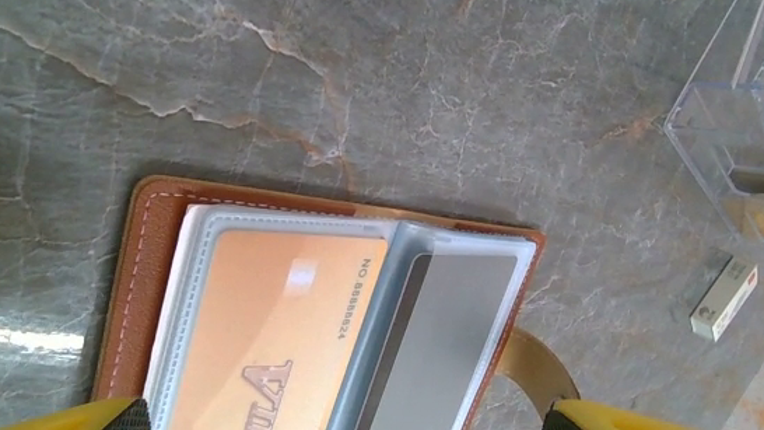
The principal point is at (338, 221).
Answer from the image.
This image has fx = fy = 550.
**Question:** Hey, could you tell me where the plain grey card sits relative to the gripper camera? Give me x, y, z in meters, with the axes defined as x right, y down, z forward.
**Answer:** 0.033, 0.050, 0.188

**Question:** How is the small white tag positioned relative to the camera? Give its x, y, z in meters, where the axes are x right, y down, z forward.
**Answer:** 0.264, 0.054, 0.372

